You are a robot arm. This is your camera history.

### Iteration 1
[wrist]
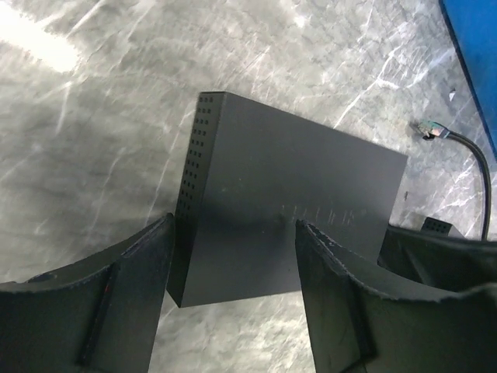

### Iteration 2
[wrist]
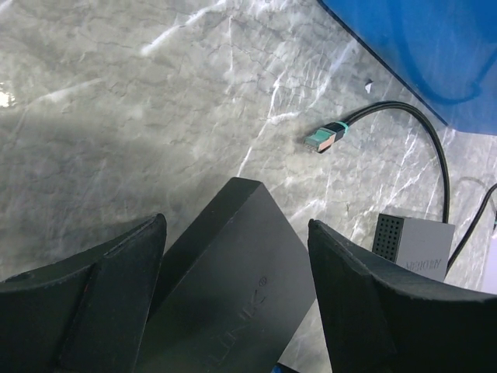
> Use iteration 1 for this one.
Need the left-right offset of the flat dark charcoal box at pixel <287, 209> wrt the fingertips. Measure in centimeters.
2.7 centimeters to the right
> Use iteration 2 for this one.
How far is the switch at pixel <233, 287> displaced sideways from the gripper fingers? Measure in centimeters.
0.1 centimeters to the left
